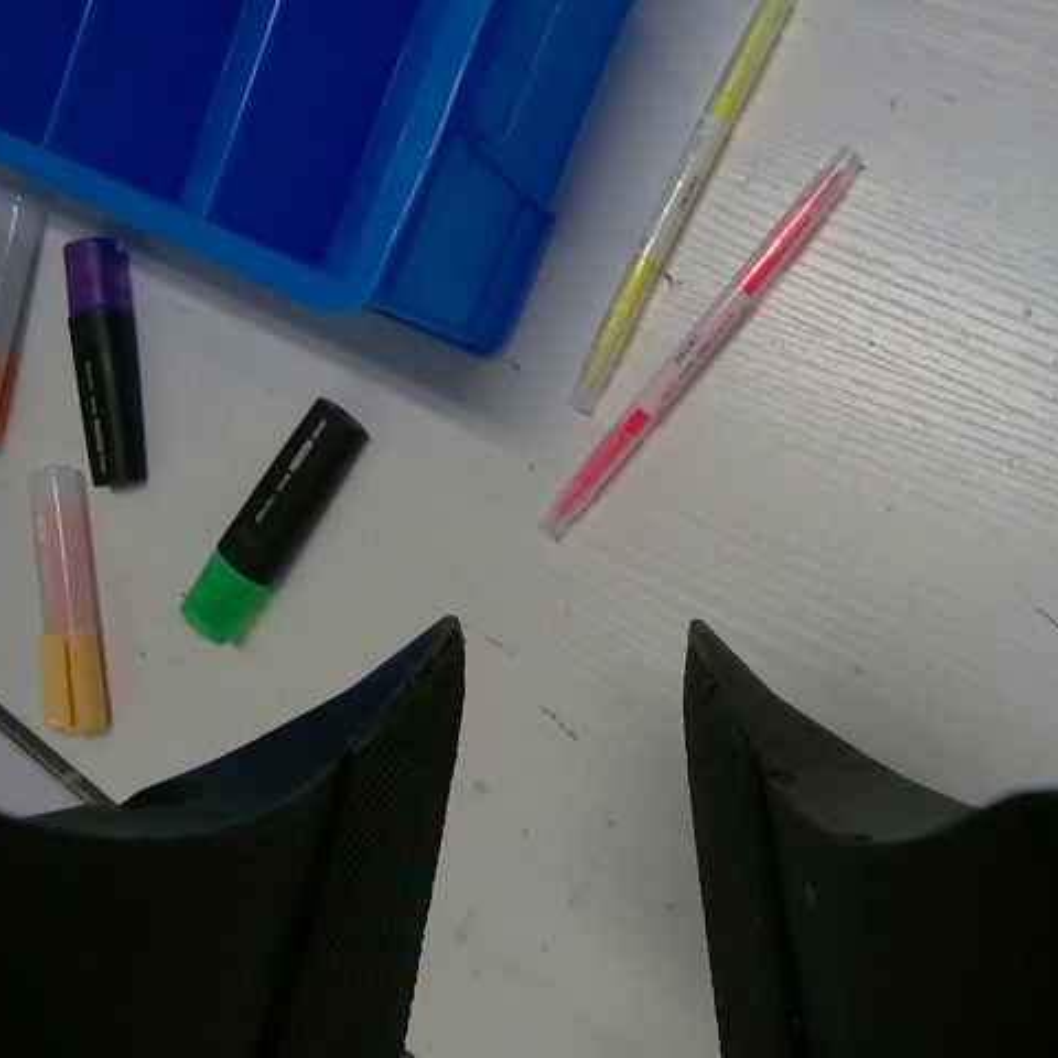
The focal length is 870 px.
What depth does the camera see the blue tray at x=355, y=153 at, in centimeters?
31.7 centimeters
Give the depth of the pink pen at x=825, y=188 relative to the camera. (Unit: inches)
10.2 inches
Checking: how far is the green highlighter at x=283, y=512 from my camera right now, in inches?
12.8 inches
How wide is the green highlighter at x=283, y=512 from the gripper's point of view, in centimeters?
2.5 centimeters
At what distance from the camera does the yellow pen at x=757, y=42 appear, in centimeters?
26.8 centimeters
